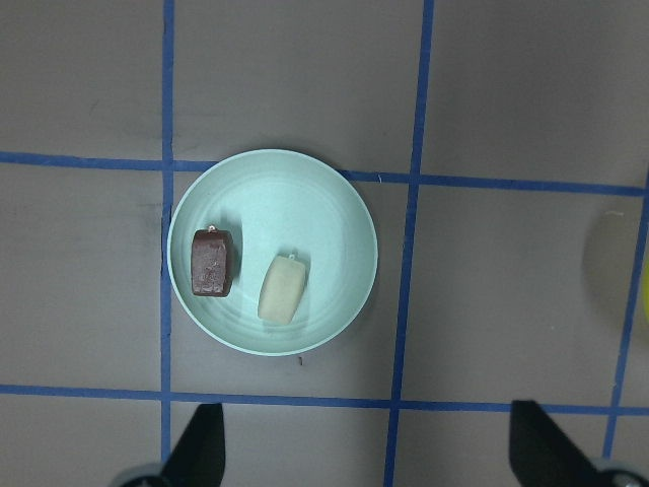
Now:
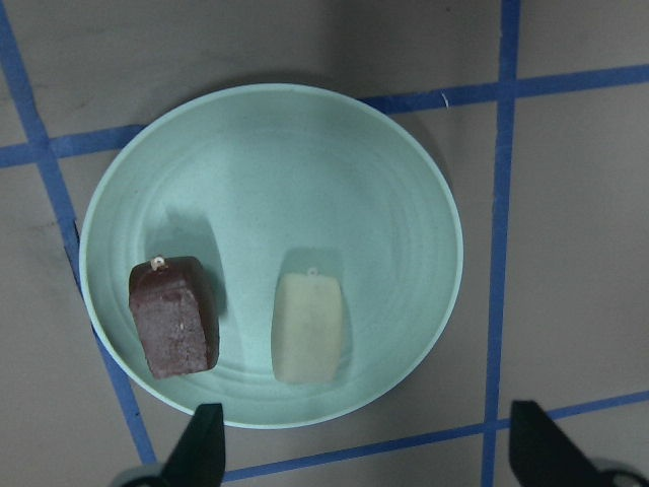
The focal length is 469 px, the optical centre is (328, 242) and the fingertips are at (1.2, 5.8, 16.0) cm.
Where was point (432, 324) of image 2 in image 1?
[356, 304]
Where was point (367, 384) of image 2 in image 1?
[312, 338]
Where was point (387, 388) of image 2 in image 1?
[322, 341]
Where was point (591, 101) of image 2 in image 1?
[460, 193]
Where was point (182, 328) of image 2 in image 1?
[215, 264]
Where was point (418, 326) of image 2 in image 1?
[348, 306]
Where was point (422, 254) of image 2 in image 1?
[356, 262]
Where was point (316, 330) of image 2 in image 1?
[286, 283]
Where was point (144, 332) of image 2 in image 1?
[194, 262]
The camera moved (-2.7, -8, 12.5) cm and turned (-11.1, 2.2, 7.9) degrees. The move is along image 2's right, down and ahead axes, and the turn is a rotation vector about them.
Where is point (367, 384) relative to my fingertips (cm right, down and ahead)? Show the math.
In image 1: (312, 338)
Lens distortion: small
Without the rotation = (312, 338) rotated by (11.1, -2.2, -7.9) degrees = (301, 249)
Shift in y = 249 − 384 = -135 px
Pixels from centre = 249 − 242 = 7 px
Depth = (focal length × move down − pixels from centre × move ahead) / shift = (469 × (-8) − 7 × 12.5) / (-135) = (-3752 − 87.5) / (-135) = -3839.5 / (-135) = 28.4 cm
Right of the camera = (x − centre x) × depth / focal length = (367 − 328) × 28.4 / 469 = 2.4 cm
Down from the camera = (y − centre y) × depth / focal length = (384 − 242) × 28.4 / 469 = 8.6 cm
From the fingertips = (right, down, depth) − fingertips = (2.4, 8.6, 28.4) − (1.2, 5.8, 16.0) = (1.2, 2.8, 12.4) cm
Between the fingers? no
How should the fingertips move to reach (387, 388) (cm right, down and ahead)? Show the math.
In image 1: (322, 341)
Lens distortion: small
Without the rotation = (322, 341) rotated by (11.1, -2.2, -7.9) degrees = (311, 250)
Shift in y = 250 − 388 = -138 px
Pixels from centre = 250 − 242 = 8 px
Depth = (focal length × move down − pixels from centre × move ahead) / shift = (469 × (-8) − 8 × 12.5) / (-138) = (-3752 − 100) / (-138) = -3852 / (-138) = 27.9 cm
Right of the camera = (x − centre x) × depth / focal length = (387 − 328) × 27.9 / 469 = 3.5 cm
Down from the camera = (y − centre y) × depth / focal length = (388 − 242) × 27.9 / 469 = 8.7 cm
From the fingertips = (right, down, depth) − fingertips = (3.5, 8.7, 27.9) − (1.2, 5.8, 16.0) = (2.3, 2.9, 11.9) cm
Between the fingers? no
